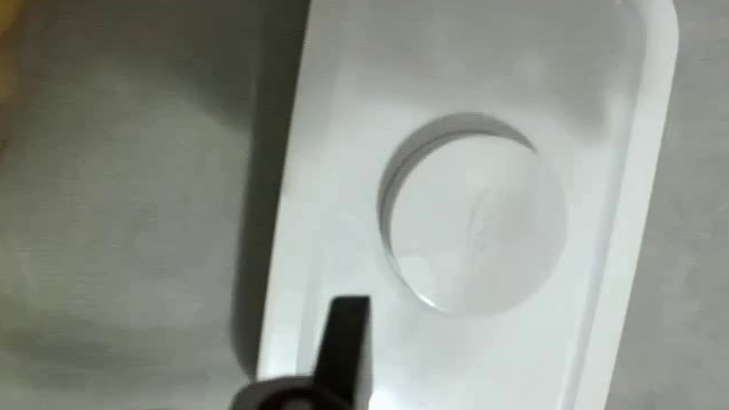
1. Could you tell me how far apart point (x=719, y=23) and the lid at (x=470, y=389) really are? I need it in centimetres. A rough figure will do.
The actual distance between point (x=719, y=23) and the lid at (x=470, y=389) is close to 14 centimetres.
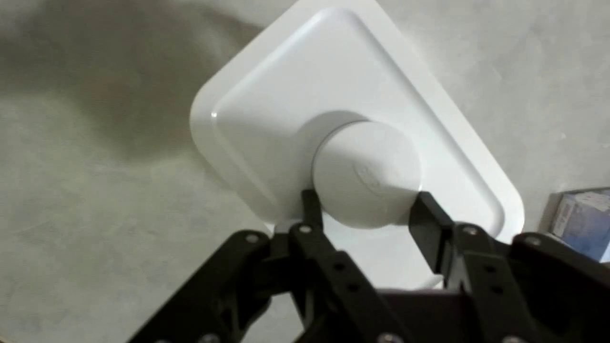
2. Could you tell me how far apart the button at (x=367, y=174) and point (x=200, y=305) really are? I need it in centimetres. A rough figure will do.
The actual distance between the button at (x=367, y=174) and point (x=200, y=305) is close to 10 centimetres.
